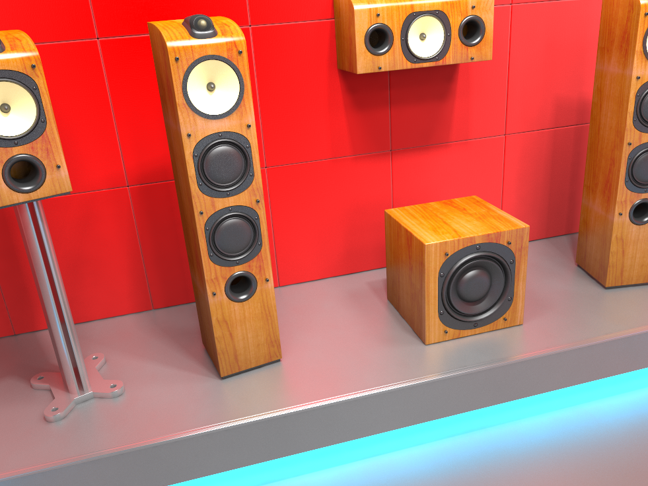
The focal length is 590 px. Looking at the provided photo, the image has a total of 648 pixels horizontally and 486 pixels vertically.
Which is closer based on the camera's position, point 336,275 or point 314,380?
point 314,380

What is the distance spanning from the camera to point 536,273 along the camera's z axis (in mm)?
2336

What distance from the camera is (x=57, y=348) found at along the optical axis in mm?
1705

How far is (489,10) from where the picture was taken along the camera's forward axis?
1969 millimetres

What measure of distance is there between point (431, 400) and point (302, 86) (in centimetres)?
117

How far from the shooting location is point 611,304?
6.79 feet

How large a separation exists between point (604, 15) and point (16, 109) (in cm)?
186

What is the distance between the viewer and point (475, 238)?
71.5 inches

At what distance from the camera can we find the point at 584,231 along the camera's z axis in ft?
7.49

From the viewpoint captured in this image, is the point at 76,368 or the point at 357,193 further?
the point at 357,193

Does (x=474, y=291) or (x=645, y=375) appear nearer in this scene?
(x=474, y=291)

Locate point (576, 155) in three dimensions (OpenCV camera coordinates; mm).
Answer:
(1092, -379, 2538)

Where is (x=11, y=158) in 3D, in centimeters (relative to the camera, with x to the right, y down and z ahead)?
(-77, -21, 144)

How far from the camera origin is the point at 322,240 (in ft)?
7.75

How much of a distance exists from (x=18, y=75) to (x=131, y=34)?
1.96 ft

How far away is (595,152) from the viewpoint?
84.5 inches

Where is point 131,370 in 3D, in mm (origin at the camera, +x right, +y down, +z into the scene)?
(-625, 414, 1896)

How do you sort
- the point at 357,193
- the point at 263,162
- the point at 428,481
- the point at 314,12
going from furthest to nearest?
the point at 357,193 > the point at 263,162 > the point at 314,12 > the point at 428,481

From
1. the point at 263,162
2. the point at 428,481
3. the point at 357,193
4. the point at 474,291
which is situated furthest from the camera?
the point at 357,193

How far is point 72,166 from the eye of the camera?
201 cm

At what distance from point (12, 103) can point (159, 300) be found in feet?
3.33

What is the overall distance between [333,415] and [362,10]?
125 cm

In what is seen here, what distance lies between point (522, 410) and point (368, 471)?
0.58 metres
